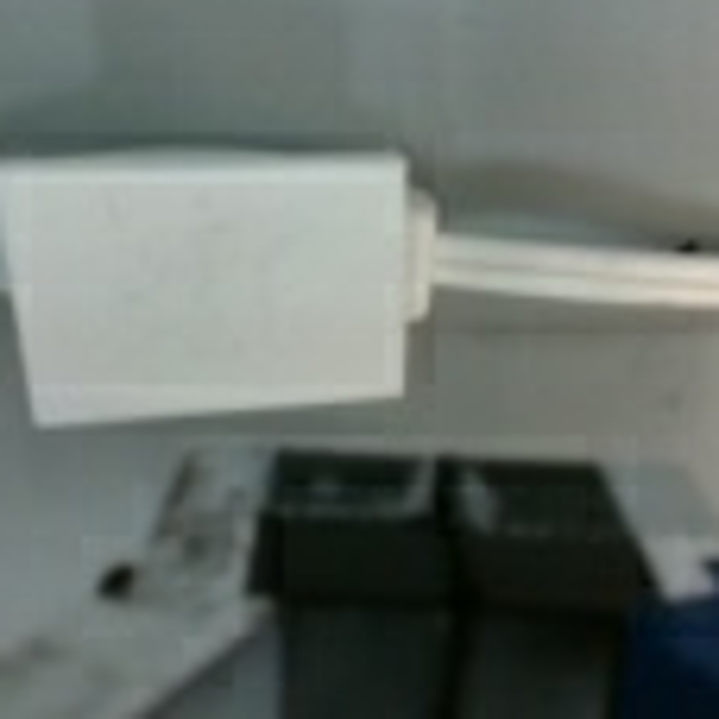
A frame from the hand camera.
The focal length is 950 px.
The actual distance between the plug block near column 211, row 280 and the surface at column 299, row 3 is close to 4cm.
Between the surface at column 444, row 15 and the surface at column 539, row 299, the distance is 4cm.
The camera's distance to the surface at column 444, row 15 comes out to 12cm.
